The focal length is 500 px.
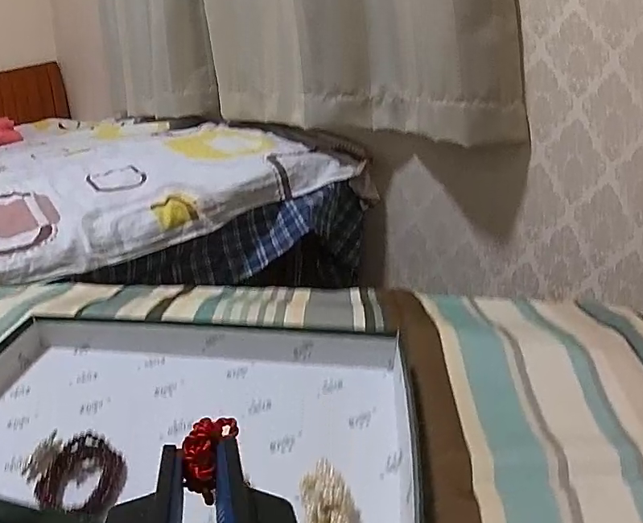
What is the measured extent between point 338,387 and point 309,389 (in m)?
0.02

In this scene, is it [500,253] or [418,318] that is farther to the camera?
[500,253]

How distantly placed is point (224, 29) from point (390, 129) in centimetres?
55.6

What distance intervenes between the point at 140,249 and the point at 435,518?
681 mm

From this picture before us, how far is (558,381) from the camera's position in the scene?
0.38m

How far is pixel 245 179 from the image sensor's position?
938mm

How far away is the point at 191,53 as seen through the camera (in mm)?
1330

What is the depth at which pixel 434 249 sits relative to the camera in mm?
1059

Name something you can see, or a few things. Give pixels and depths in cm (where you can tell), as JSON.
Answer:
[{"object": "box", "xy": [409, 432], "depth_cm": 29.3}, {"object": "striped bedspread", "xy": [614, 432], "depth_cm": 32.4}, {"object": "patterned quilt", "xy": [18, 214], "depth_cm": 75.3}, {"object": "dark bead bracelet", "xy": [83, 476]}]

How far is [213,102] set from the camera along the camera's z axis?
1.41 meters

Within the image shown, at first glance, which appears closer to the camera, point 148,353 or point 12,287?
point 148,353

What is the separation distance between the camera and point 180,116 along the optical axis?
4.610 ft

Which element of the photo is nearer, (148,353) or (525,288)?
(148,353)

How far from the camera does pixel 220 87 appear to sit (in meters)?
1.32

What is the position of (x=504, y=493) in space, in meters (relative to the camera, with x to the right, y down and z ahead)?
(0.123, 0.136, 0.272)

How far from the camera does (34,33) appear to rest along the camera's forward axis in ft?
7.60

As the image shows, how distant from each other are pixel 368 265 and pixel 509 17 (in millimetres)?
682

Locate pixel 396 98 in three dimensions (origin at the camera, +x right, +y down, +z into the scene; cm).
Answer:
(16.5, -33.1, 96.7)
